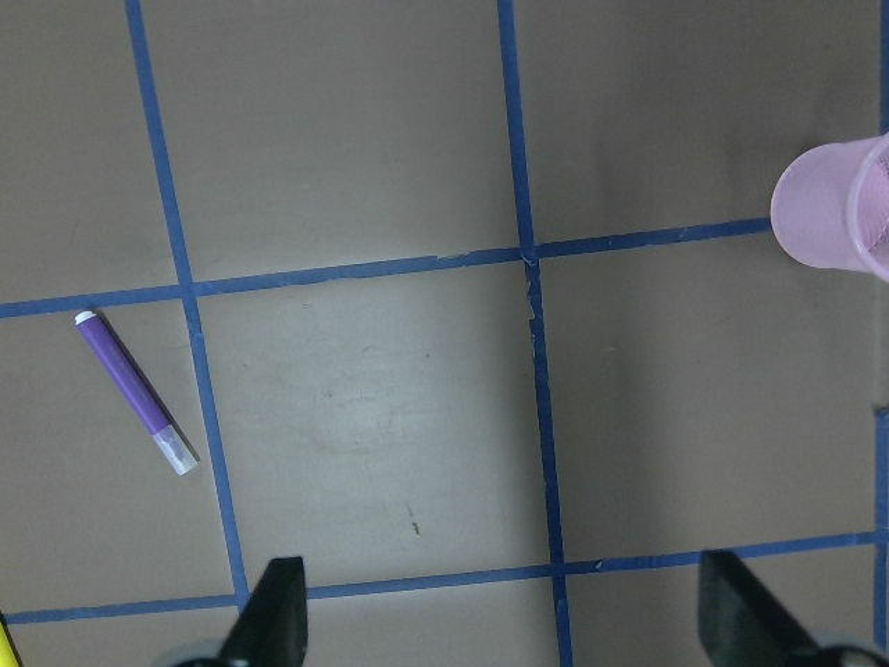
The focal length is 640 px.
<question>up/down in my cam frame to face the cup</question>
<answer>up</answer>
